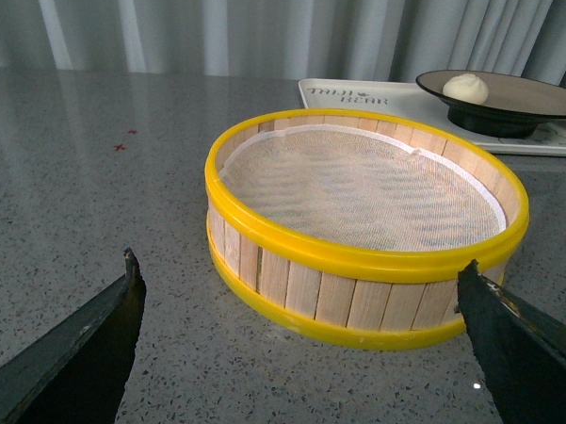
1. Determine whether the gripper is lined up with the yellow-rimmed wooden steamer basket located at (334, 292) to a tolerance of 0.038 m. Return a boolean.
False
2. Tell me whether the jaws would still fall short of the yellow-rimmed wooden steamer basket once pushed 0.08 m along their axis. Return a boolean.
False
